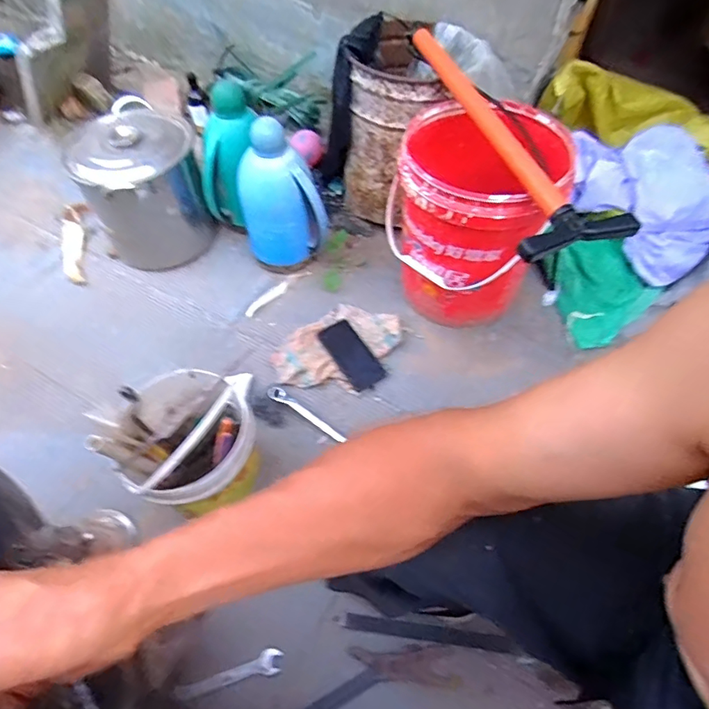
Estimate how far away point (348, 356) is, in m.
0.99
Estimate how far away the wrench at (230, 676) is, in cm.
72.6
